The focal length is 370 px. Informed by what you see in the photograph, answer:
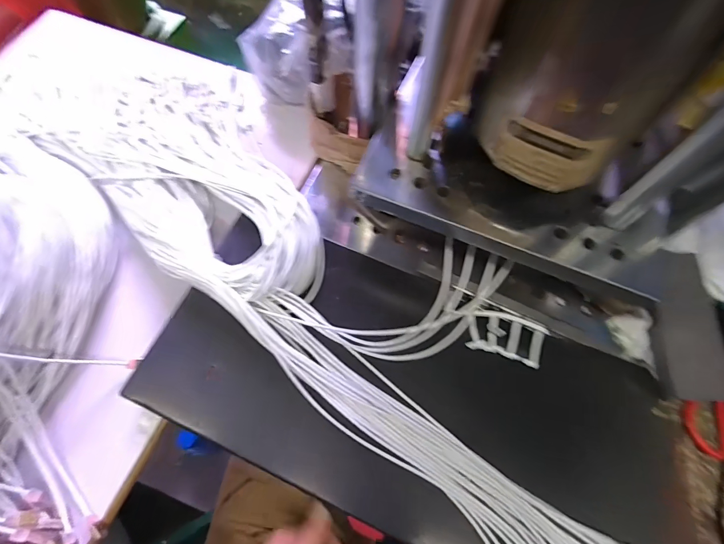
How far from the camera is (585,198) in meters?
0.357

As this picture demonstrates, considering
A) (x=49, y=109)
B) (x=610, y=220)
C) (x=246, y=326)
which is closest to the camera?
(x=610, y=220)

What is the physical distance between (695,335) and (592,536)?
0.748 ft

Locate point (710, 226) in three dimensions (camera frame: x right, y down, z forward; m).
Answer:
(0.392, -0.052, 0.412)

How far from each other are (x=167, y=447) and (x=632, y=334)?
107.6cm

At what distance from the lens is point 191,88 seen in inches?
23.23

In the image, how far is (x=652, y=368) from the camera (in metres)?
0.399

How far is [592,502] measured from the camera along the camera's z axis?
386 millimetres

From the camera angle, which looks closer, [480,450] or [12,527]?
[12,527]

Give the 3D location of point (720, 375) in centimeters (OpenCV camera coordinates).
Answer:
(36.0, 10.4, 36.8)

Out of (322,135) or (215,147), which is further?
(215,147)

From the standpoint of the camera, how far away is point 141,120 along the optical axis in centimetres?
53.1

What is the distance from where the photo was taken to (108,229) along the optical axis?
1.568 feet

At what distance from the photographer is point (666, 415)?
0.384 metres

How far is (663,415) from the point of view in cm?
38.5

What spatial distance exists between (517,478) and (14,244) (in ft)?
2.043

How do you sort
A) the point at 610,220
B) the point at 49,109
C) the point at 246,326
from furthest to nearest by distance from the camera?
the point at 49,109, the point at 246,326, the point at 610,220

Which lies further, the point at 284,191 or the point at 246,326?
the point at 284,191

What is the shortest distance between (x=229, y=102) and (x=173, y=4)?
1505 millimetres

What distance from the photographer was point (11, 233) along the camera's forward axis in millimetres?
391

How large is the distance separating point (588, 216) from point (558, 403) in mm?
222

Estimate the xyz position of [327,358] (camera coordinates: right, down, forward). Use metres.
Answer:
(-0.038, 0.094, 0.400)

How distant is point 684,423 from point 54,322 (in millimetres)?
689
